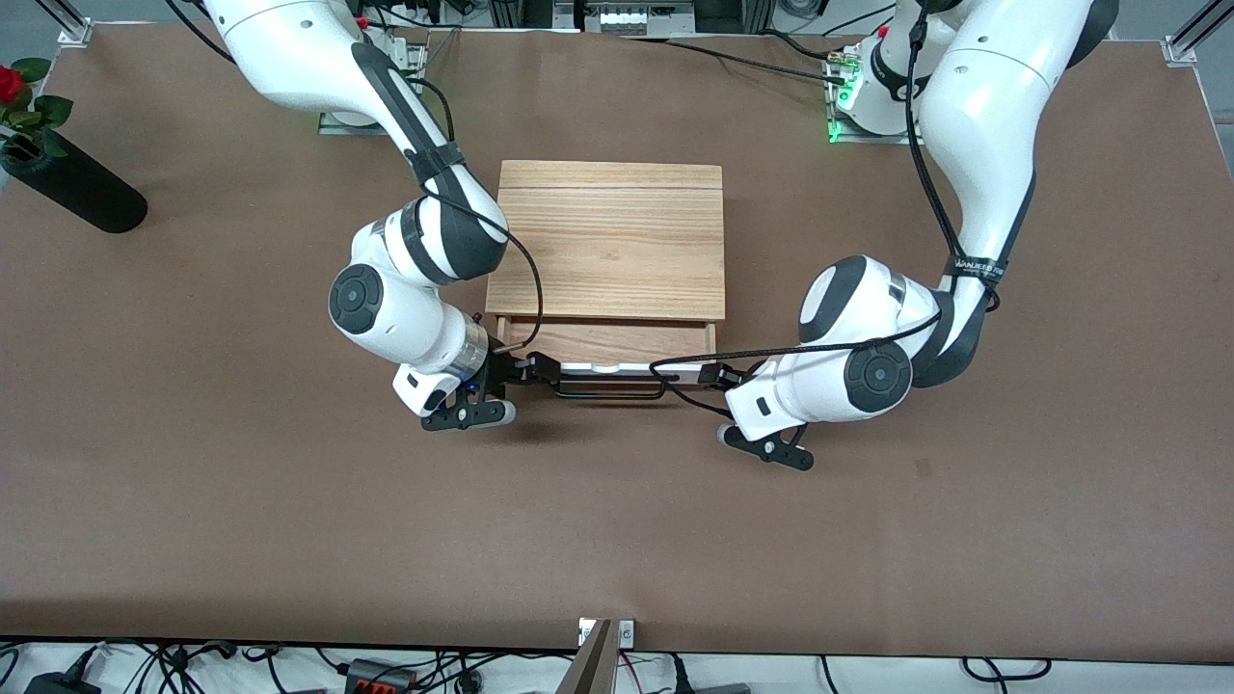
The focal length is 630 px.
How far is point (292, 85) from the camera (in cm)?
61.8
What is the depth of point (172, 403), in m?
1.085
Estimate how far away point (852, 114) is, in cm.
127.4
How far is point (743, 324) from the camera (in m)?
1.129
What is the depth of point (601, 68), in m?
1.306
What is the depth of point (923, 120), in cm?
64.7
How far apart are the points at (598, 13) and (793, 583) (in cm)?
200.8
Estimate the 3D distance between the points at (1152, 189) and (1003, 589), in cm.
84.2
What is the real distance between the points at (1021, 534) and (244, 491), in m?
1.268
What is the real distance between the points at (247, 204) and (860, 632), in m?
1.323
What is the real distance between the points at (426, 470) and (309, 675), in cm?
34.1
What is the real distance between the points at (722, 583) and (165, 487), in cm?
92.3
